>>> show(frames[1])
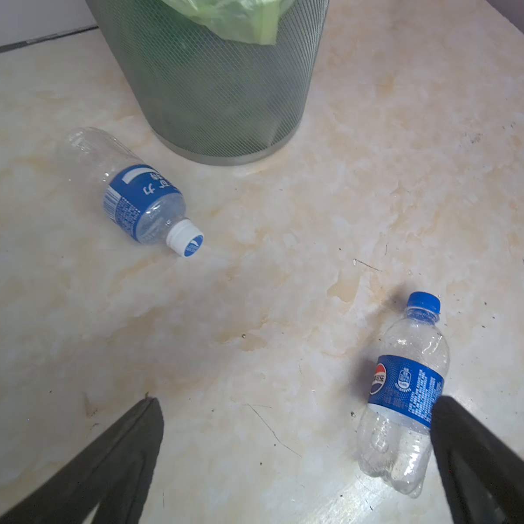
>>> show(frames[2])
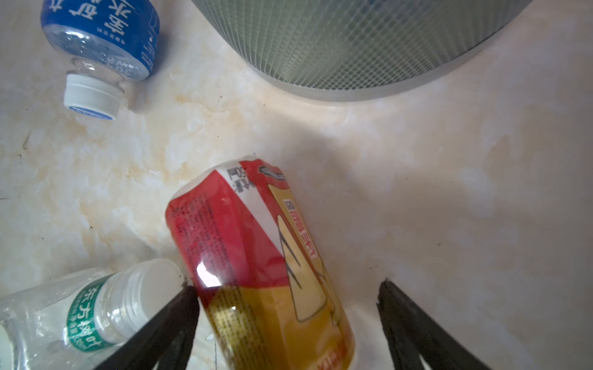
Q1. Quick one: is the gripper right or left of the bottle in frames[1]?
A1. left

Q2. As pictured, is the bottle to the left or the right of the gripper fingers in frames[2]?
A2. left

